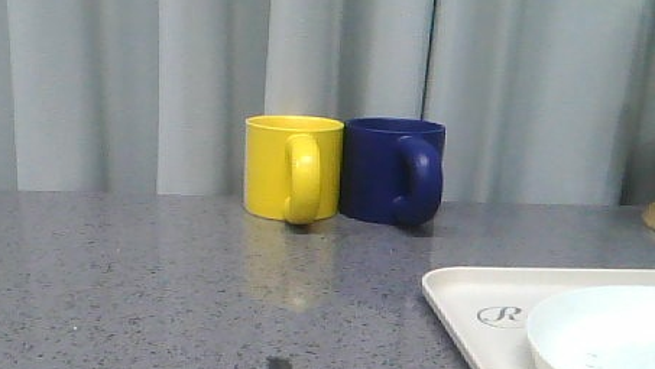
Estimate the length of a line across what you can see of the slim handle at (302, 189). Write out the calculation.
True span ≈ 7.2 cm
Edges: (300, 224), (306, 136)
Span in the image = sqrt((306 - 300)^2 + (224 - 136)^2) = 88 px
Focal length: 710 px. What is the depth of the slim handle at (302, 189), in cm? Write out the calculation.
Depth = focal length * true span / span in the image = 710 * 7.2 / 88 = 58.1 cm
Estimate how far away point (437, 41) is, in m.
0.654
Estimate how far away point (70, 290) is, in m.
0.449
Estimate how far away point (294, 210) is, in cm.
57.5
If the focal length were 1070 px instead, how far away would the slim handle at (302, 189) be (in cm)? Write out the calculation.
Depth = focal length * true span / span in the image = 1070 * 7.2 / 88 = 87.5 cm
